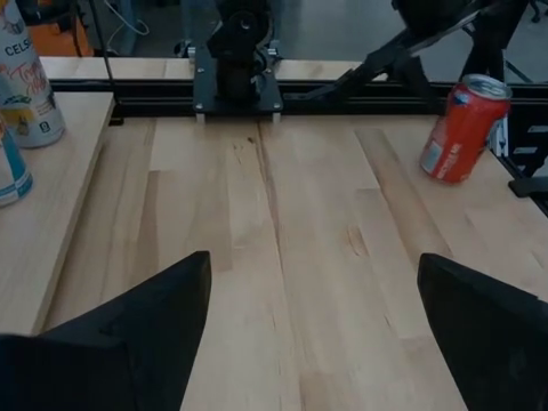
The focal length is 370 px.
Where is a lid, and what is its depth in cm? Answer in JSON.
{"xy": [485, 86], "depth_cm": 40.0}
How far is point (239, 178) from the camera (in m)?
0.444
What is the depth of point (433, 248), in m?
0.395
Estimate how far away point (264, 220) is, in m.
0.402
